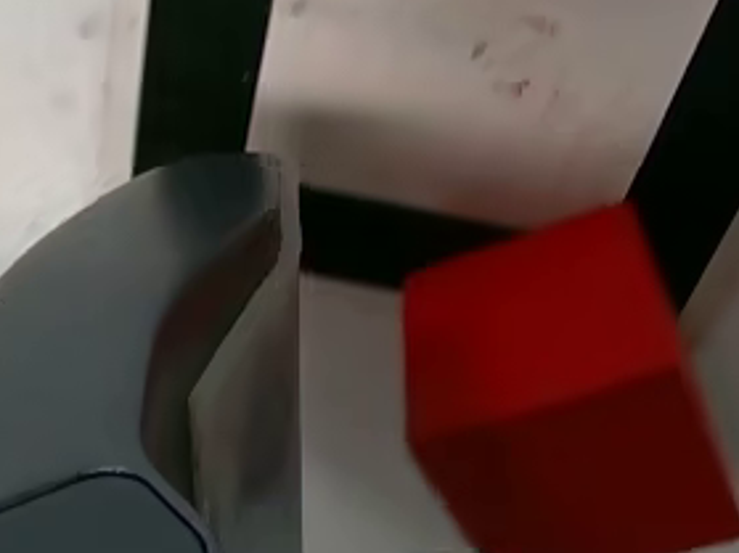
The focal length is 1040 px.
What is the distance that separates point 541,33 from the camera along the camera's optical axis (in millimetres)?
154

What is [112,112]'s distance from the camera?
0.162 m

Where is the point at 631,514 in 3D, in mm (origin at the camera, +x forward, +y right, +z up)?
(153, 37, -34)

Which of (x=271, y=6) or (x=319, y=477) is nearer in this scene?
(x=271, y=6)

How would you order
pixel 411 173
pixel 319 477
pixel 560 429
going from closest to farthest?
1. pixel 560 429
2. pixel 411 173
3. pixel 319 477

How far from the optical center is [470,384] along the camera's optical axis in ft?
0.486

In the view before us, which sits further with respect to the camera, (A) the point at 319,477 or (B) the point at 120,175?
(A) the point at 319,477

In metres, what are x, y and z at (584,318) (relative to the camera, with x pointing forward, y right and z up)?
(0.150, 0.030, -0.006)

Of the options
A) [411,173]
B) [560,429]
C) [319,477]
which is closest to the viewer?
[560,429]

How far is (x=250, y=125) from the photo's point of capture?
16.4 centimetres

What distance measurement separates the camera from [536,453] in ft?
0.477

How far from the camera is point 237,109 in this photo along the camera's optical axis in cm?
16.2

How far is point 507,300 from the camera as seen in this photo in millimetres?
159

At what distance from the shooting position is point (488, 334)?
155mm

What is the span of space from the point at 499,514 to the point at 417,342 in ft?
0.092

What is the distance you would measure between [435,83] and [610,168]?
0.032m

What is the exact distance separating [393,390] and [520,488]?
54 mm

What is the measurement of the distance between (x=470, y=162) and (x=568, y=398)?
0.045 meters

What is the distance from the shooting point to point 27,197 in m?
0.173

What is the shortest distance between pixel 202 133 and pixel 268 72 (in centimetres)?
1.6

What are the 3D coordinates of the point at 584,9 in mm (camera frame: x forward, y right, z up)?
(152, 30, 38)

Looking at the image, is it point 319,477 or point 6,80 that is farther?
point 319,477

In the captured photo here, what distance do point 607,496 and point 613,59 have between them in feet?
0.209
